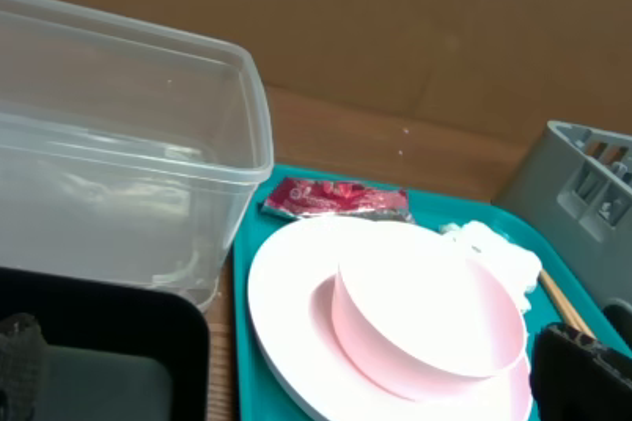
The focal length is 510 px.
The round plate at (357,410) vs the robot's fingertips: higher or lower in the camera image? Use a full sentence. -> In the camera image, the round plate at (357,410) appears lower than the robot's fingertips.
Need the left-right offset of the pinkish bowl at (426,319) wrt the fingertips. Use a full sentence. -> The horizontal offset in the image from the tool tip to the pinkish bowl is 3.7 inches to the right.
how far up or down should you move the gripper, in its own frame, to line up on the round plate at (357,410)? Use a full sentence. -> The gripper's vertical error to the round plate at (357,410), expressed in its own frame, is 6.4 inches down.
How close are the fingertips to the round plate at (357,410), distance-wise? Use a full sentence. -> The separation between the fingertips and the round plate measures 7.9 inches.
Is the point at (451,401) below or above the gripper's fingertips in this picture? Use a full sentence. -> In the picture, the point at (451,401) is below the gripper's fingertips.
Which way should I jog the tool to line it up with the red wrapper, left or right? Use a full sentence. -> To bring the tool in line with the red wrapper, nudge it right.
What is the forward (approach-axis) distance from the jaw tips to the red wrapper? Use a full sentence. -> For the fingertips to be even with the red wrapper, the arm must advance 10.9 inches.
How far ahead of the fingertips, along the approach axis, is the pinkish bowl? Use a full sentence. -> Looking down the gripper's axis, the fingertips are behind the pinkish bowl by 7.6 inches.
